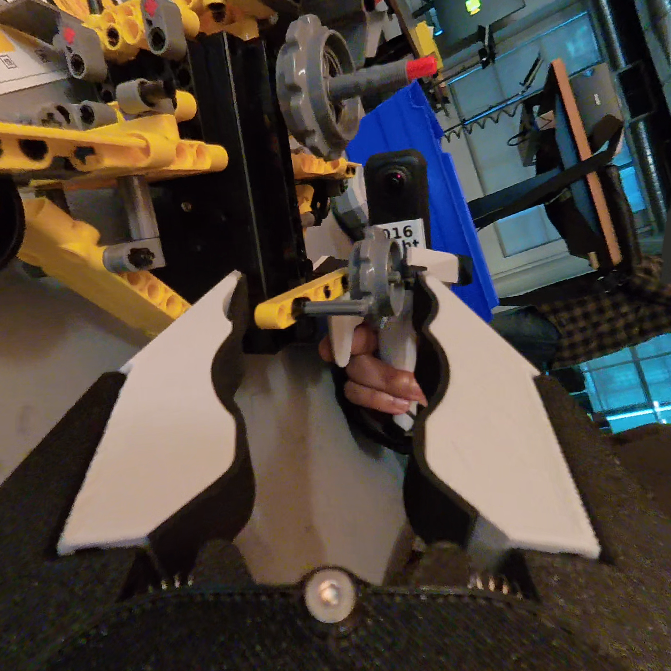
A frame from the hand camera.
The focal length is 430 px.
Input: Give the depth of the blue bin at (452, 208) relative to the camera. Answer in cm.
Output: 46.6 cm
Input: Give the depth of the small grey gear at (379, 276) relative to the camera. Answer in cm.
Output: 14.9 cm
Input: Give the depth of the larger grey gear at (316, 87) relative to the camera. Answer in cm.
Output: 12.4 cm
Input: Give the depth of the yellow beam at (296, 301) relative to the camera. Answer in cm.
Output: 14.3 cm
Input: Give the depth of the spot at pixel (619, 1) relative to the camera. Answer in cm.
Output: 452.8 cm
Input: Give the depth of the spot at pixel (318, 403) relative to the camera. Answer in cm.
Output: 28.8 cm
